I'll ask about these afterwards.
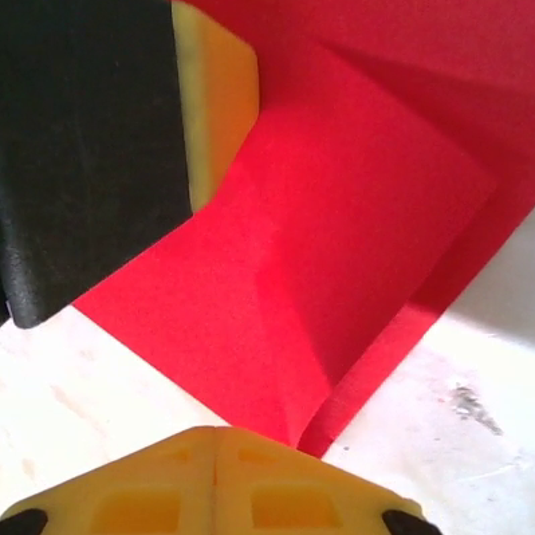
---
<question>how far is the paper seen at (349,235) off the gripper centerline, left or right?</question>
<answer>The off-center distance of the paper seen at (349,235) from the gripper centerline is 3.0 cm right.</answer>
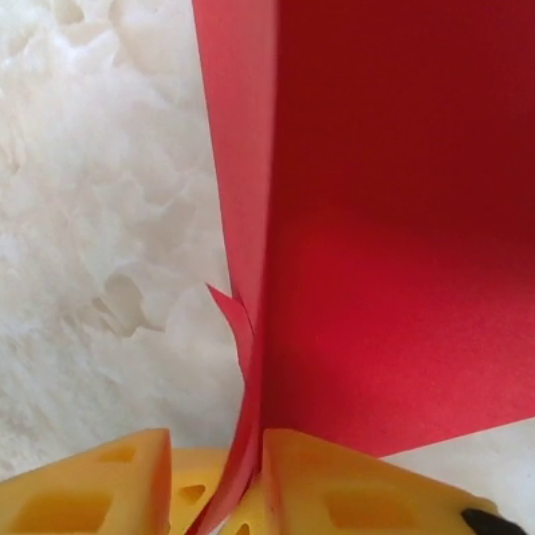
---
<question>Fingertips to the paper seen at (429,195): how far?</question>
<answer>The Euclidean distance from the gripper fingertips to the paper seen at (429,195) is 6.3 cm.</answer>
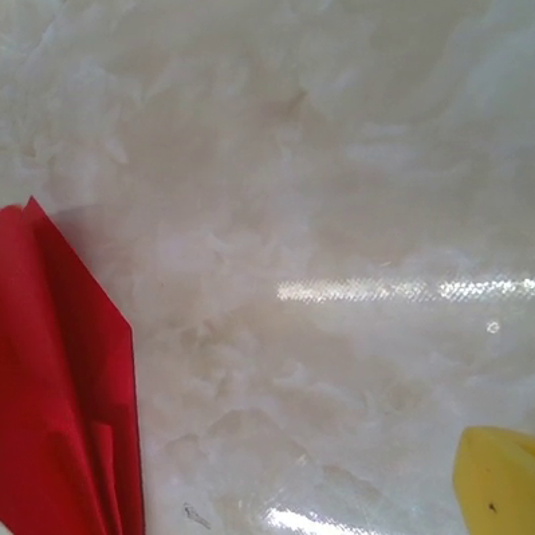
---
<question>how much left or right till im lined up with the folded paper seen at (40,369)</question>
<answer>The sideways correction needed to align the end effector with the folded paper seen at (40,369) is 7.5 cm left.</answer>
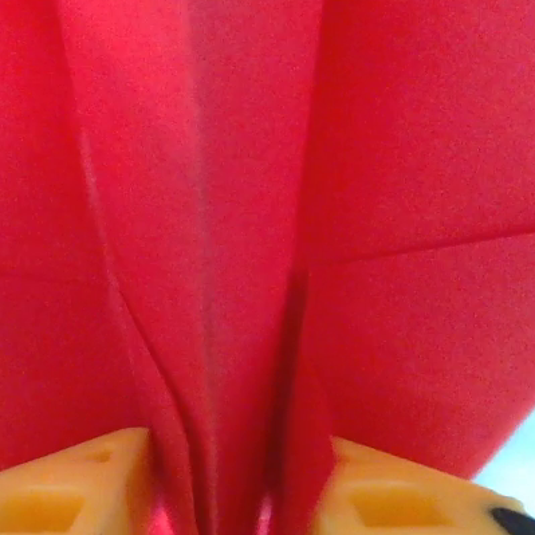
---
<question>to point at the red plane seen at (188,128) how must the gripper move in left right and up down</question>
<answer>Getting the TCP in line with the red plane seen at (188,128) takes 0.4 cm left and 5.9 cm up.</answer>
